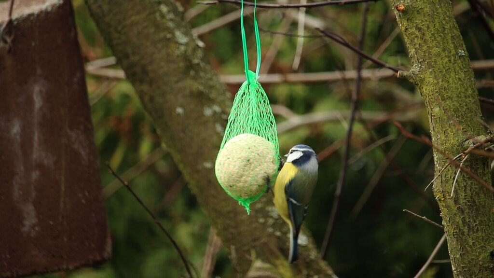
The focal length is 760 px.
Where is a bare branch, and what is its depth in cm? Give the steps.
Location: (348, 137)
Endpoints: (322, 256), (368, 3)
Apparent size = sqrt((368 - 322)**2 + (256 - 3)**2) = 257 px
True size ~ 28.8 cm
Distance = focal length * true size / apparent size = 760 * 28.8 / 257 = 85.2 cm
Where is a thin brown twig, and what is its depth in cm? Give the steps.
Location: (152, 216)
Endpoints: (107, 161), (192, 277)
Apparent size = sqrt((192 - 107)**2 + (277 - 161)**2) = 144 px
True size ~ 13.5 cm
Distance = focal length * true size / apparent size = 760 * 13.5 / 144 = 71.2 cm
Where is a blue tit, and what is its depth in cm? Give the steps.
Location: (295, 190)
Endpoints: (288, 260), (301, 145)
Apparent size = sqrt((301 - 288)**2 + (260 - 145)**2) = 116 px
True size ~ 11.4 cm
Distance = focal length * true size / apparent size = 760 * 11.4 / 116 = 74.7 cm
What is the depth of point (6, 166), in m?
0.763
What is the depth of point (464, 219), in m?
0.586
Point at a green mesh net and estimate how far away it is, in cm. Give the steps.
Location: (248, 146)
Endpoints: (247, 212), (254, 74)
Apparent size = sqrt((254 - 247)**2 + (212 - 74)**2) = 138 px
True size ~ 13.0 cm
Distance = focal length * true size / apparent size = 760 * 13.0 / 138 = 71.6 cm
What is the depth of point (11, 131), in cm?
76.8
